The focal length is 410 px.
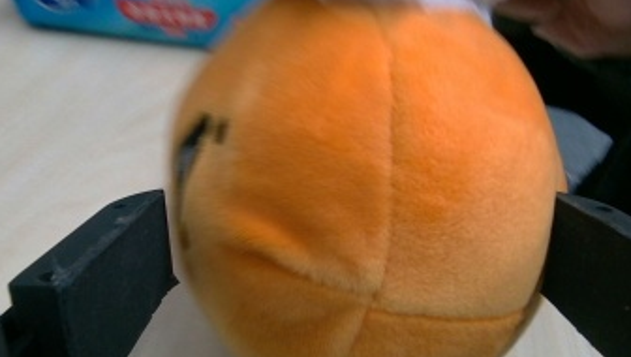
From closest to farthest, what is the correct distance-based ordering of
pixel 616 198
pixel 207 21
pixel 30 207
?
pixel 30 207
pixel 207 21
pixel 616 198

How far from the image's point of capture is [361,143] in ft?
0.21

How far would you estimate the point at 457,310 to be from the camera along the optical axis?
70 mm

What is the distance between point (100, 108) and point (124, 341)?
0.601 feet

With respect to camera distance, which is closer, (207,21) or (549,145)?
(549,145)

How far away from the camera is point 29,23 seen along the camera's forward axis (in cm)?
26.4

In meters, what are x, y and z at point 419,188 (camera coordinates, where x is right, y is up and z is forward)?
(0.017, -0.002, 0.065)

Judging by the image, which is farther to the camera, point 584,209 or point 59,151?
point 59,151

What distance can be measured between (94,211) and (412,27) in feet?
0.52

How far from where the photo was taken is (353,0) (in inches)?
2.95

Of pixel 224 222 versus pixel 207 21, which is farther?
pixel 207 21

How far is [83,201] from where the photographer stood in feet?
0.59

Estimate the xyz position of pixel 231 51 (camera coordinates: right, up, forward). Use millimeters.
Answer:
(-17, 25, 82)

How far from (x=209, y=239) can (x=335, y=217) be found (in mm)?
24

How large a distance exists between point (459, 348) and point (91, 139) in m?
0.20

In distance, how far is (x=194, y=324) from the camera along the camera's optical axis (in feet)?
0.49

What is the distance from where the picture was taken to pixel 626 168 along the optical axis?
0.38 meters

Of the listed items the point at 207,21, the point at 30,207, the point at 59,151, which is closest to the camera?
the point at 30,207

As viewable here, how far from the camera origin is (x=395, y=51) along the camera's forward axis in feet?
0.22

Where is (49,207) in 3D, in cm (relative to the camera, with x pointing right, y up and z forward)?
(-11.4, -1.3, 17.4)

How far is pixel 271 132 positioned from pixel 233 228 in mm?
18

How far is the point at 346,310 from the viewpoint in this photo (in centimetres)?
6.8
